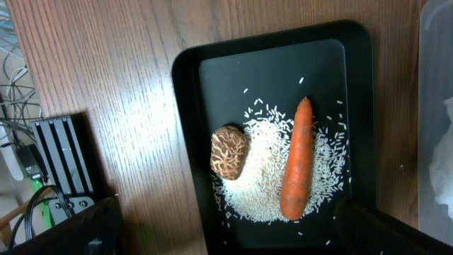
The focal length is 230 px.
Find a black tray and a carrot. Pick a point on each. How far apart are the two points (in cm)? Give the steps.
Black tray: at (321, 53), depth: about 23.9 cm
Carrot: at (296, 179), depth: about 25.1 cm
Difference across the image: about 13.6 cm
Depth difference = 25.1 - 23.9 = 1.2 cm
Straight-line distance = sqrt(difference across the image^2 + depth difference^2) = sqrt(13.6^2 + 1.2^2) = 13.7 cm
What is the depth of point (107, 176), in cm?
31.6
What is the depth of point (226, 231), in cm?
30.7
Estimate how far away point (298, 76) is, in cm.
24.7
